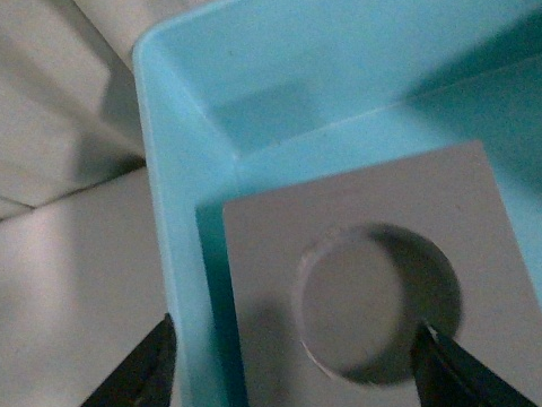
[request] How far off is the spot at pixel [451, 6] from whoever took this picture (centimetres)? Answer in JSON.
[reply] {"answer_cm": 20.8}
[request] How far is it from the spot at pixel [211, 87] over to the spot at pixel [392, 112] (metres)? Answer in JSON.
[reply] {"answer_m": 0.106}
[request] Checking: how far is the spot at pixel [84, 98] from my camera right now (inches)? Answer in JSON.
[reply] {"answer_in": 8.4}
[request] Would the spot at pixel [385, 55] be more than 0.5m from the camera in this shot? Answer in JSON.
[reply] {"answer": false}
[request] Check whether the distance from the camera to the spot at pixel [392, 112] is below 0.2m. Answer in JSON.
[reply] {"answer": false}
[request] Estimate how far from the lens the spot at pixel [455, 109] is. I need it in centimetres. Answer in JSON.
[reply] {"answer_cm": 25.2}
